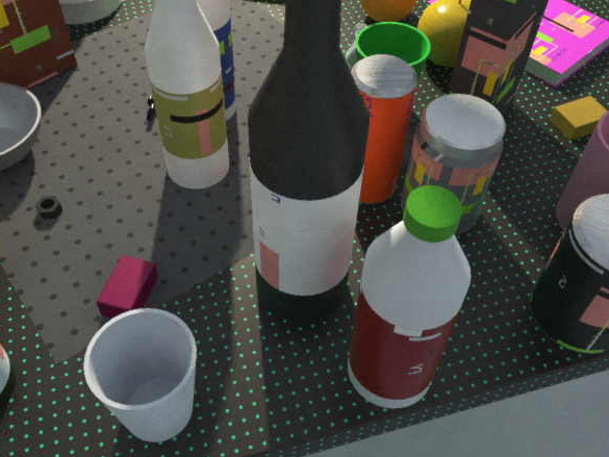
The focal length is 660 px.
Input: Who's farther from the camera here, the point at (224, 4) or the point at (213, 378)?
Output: the point at (224, 4)
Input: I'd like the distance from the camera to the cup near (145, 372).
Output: approx. 48.2 cm
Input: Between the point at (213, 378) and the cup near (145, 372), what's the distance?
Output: approx. 5.1 cm
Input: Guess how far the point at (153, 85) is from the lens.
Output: approx. 53.2 cm
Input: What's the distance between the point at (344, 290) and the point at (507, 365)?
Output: approx. 13.7 cm
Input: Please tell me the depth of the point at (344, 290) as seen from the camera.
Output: approx. 53.1 cm
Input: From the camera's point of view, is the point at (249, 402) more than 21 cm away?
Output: yes
